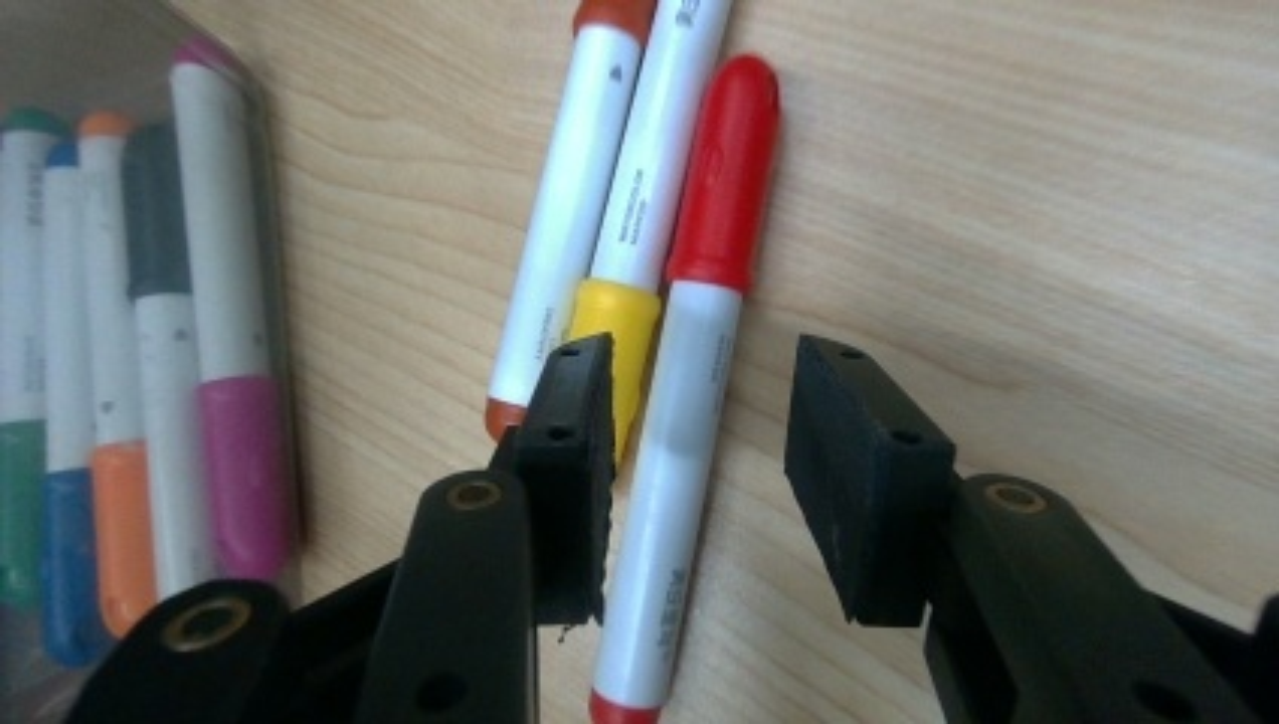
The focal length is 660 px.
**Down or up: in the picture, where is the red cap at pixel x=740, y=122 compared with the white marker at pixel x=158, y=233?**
up

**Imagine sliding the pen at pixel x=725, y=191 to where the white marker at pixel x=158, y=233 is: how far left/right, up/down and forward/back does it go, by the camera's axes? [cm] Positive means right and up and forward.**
-13.6, -0.1, 3.5

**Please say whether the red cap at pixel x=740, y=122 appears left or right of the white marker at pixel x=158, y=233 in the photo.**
right

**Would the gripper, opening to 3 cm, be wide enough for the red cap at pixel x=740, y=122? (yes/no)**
Yes

